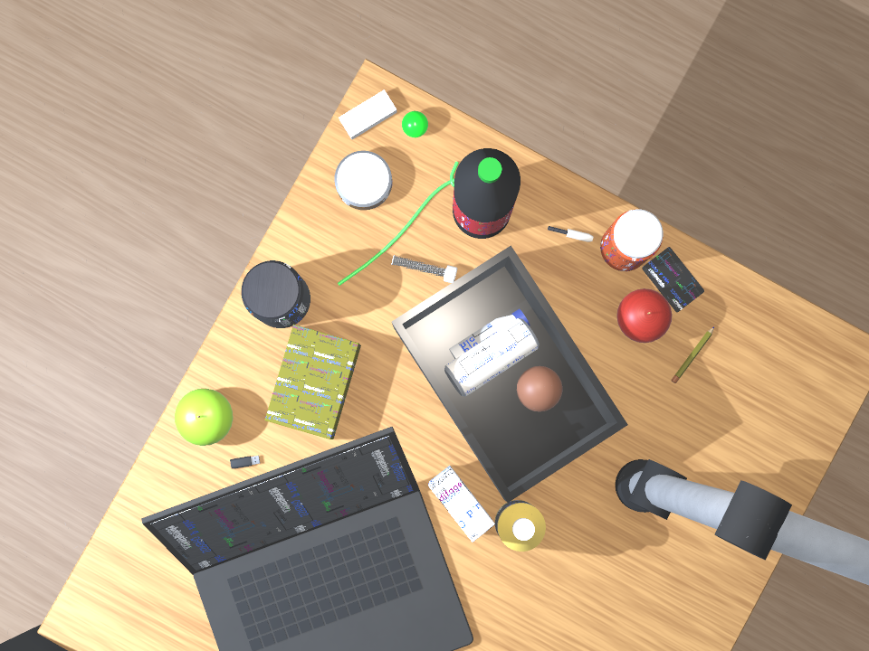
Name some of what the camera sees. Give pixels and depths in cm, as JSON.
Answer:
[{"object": "jar", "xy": [275, 294], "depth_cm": 187.9}, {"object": "ball", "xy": [415, 124], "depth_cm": 199.1}]

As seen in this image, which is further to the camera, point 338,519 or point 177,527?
point 338,519

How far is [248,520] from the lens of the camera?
1.87m

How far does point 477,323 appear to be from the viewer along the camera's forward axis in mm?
2003

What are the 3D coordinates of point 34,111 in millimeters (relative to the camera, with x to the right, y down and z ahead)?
(-839, -449, 2825)

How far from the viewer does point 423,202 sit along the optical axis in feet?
6.62

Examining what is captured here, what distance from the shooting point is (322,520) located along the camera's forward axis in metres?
1.95

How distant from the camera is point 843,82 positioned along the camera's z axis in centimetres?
282.7

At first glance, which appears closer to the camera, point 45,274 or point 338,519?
point 338,519

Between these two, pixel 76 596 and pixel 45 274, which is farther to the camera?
pixel 45 274

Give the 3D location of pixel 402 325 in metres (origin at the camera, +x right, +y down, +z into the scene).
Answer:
(-0.045, 0.001, 1.886)

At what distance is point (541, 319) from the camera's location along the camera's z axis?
1.98 meters

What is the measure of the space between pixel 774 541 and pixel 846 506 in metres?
1.47

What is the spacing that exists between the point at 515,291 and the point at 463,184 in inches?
11.23

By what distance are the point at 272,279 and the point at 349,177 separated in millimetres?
215

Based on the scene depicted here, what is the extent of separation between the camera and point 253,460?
1.98 meters

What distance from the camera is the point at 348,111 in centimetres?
201.4

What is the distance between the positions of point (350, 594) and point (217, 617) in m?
0.20
